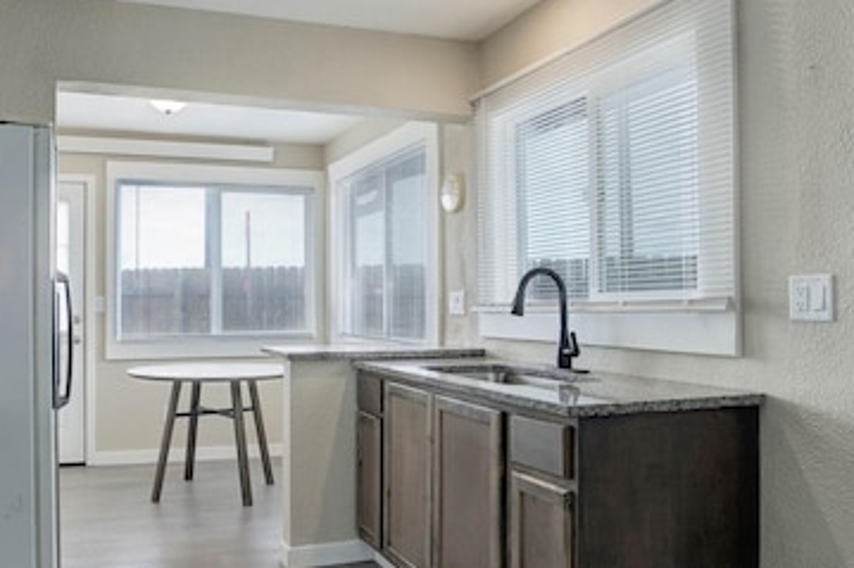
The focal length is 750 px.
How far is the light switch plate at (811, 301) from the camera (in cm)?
194.6
